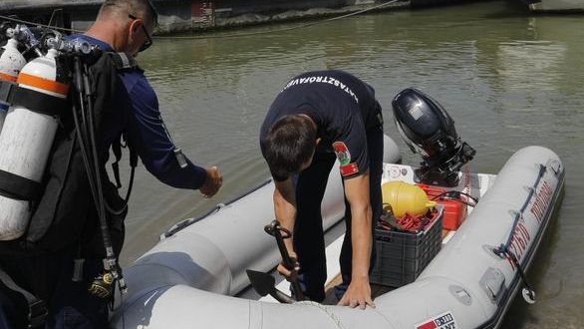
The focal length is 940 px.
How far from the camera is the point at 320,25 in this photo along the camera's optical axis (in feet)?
54.4

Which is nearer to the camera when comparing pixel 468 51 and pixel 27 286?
pixel 27 286

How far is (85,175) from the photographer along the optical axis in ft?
10.7

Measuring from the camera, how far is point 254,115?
9.91m

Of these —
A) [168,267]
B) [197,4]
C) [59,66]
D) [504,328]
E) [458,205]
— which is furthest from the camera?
[197,4]

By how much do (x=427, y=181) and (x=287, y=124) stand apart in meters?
2.87

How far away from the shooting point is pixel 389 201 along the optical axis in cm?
519

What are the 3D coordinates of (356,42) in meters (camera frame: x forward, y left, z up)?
(14.78, -1.02, 1.94)

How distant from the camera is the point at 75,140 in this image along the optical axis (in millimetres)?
3225

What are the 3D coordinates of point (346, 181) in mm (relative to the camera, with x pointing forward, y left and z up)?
(3756, -219, -70)

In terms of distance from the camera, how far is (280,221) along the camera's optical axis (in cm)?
403

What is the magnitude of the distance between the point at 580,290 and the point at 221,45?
1004 cm

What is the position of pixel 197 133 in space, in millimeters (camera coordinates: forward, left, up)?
(9233, 914, 308)

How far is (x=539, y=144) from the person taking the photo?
8574 millimetres

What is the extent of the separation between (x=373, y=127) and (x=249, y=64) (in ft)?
30.0

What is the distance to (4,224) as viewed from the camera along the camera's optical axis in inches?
123

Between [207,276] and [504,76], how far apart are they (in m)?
8.29

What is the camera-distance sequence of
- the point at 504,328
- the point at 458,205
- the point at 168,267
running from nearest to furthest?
the point at 168,267 < the point at 504,328 < the point at 458,205

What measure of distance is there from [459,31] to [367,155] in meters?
12.5

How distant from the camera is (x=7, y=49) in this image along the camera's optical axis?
10.5ft

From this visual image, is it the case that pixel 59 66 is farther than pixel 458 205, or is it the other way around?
pixel 458 205

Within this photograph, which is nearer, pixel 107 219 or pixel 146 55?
pixel 107 219

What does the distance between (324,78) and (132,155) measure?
86 centimetres
